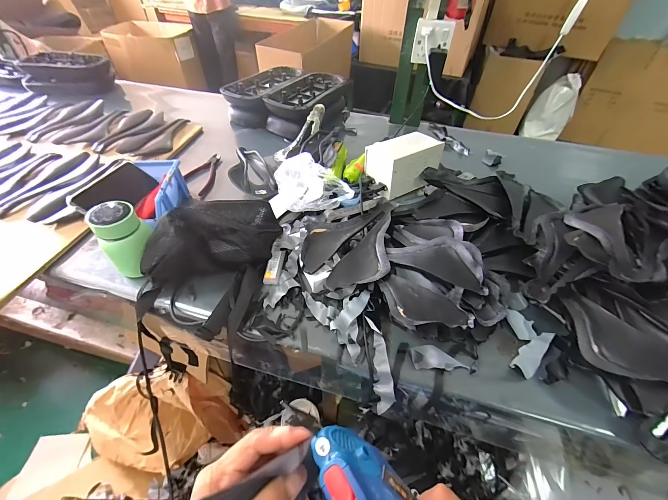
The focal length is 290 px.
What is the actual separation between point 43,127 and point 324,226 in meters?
0.96

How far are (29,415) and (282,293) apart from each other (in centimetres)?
145.6

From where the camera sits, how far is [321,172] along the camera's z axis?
2.040ft

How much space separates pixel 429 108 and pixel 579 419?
2531mm

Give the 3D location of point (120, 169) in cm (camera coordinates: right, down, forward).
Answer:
(-44.2, -16.6, 60.1)

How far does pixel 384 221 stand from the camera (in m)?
0.56

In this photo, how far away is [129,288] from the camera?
507 millimetres

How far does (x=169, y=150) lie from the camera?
79.0 centimetres

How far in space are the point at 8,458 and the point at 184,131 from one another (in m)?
1.37

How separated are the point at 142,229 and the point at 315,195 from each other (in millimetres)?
310

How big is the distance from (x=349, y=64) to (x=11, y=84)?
212.7 cm

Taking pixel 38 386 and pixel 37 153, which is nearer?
pixel 37 153

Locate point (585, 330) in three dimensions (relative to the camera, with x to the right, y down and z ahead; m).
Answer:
(0.353, 0.112, 0.406)

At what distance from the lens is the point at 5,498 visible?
0.96 meters

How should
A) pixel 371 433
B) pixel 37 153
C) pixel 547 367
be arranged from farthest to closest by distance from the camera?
pixel 37 153
pixel 371 433
pixel 547 367

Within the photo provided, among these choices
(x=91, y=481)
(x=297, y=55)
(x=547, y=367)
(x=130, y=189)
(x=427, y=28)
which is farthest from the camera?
(x=297, y=55)

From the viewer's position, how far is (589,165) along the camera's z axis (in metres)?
1.05

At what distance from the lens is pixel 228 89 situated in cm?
90.0

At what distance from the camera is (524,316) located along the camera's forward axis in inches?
18.56

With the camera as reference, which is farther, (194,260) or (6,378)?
(6,378)

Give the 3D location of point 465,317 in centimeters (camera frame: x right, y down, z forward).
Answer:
(18.8, 9.7, 41.5)

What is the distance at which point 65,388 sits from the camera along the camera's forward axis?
1231 mm

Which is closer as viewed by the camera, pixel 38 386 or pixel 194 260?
pixel 194 260
